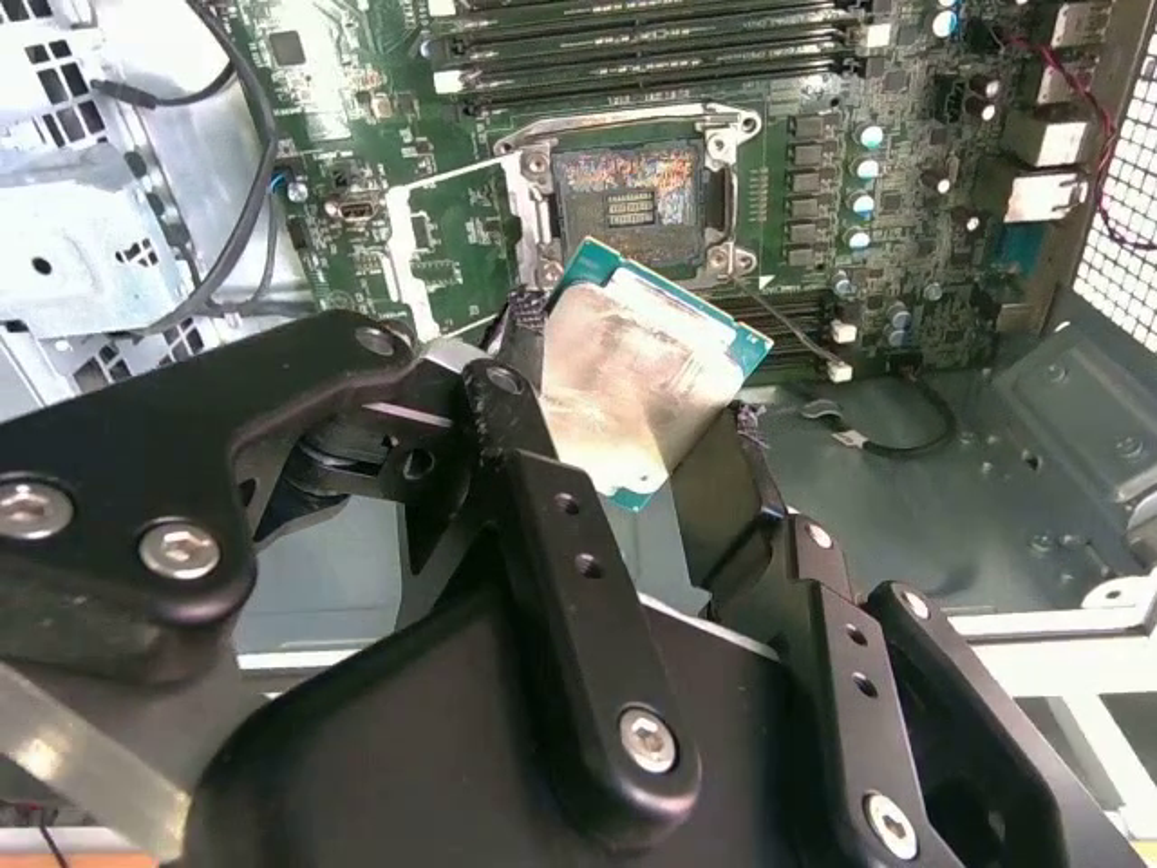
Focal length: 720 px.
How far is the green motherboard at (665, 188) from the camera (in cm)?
27.2
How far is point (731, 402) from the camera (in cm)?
15.1
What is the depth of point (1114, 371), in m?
0.242
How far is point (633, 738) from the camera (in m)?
0.061
